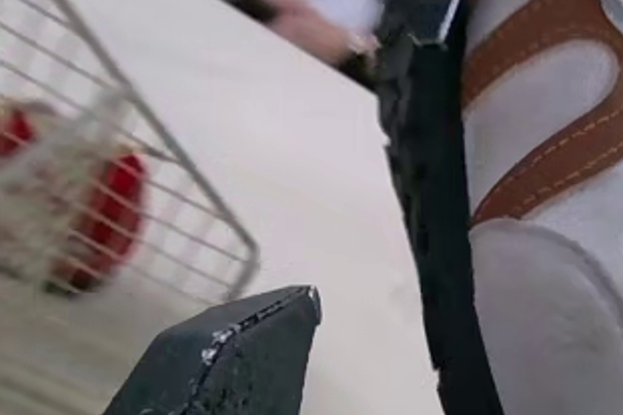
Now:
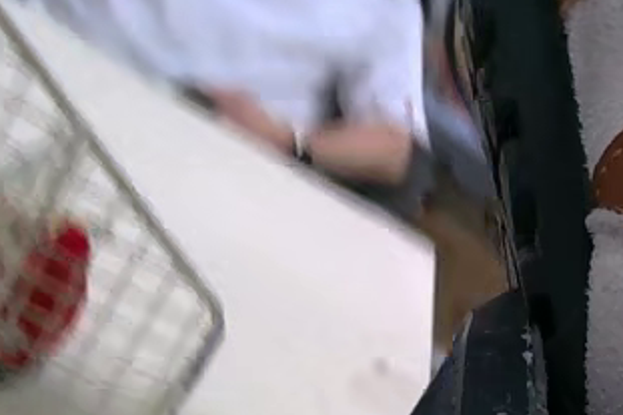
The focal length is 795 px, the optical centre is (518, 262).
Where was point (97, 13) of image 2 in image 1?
out of view
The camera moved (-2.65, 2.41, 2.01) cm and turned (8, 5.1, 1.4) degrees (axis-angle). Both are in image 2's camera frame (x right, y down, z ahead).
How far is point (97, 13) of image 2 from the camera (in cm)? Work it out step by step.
Same point in image 1: out of view, so can't triangulate
Estimated depth: about 99.3 cm
